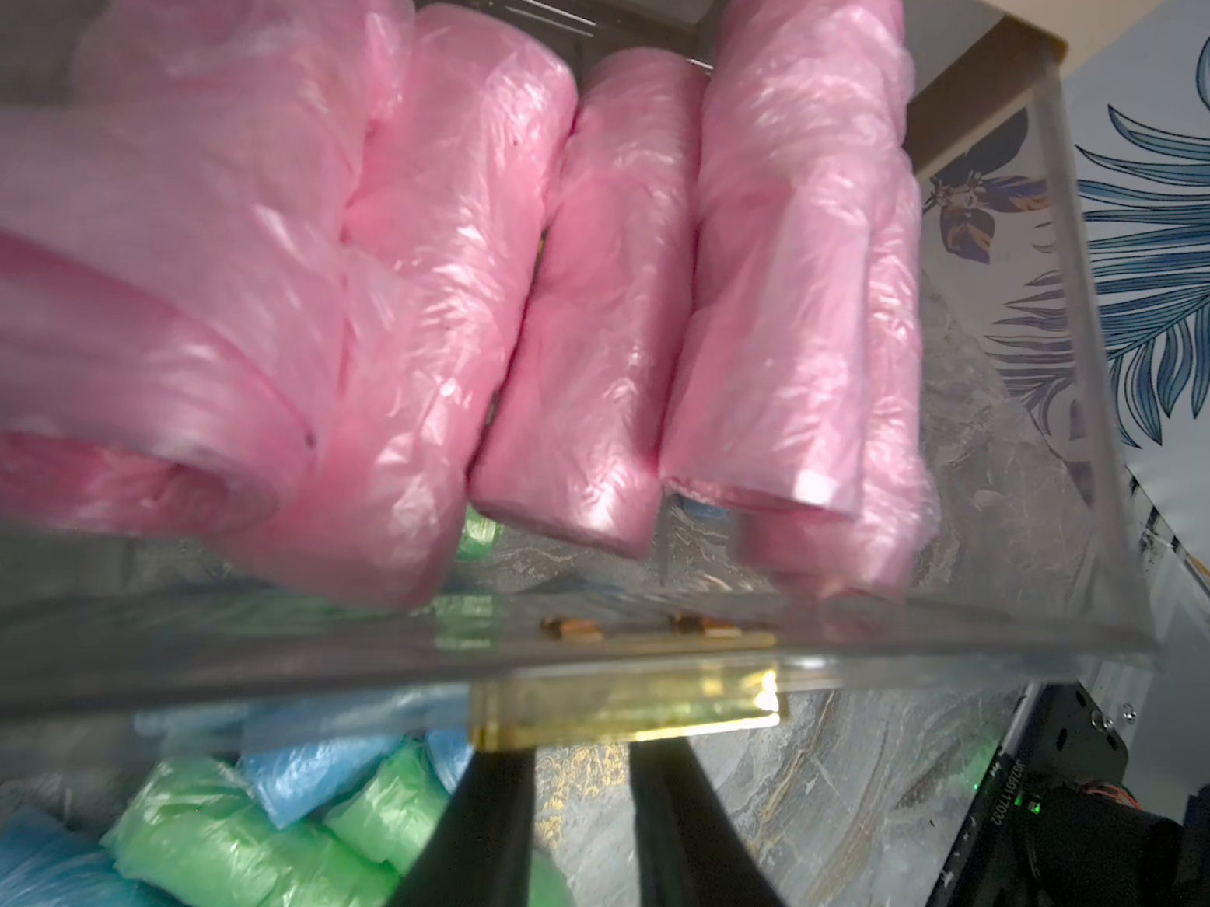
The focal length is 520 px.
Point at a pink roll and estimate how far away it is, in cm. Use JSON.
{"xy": [563, 477], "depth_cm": 9.5}
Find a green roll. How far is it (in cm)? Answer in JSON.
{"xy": [195, 840], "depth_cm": 17.6}
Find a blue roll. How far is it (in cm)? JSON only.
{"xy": [40, 869], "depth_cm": 16.7}
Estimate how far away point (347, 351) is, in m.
0.08
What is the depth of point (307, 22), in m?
0.09
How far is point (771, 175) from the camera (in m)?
0.10
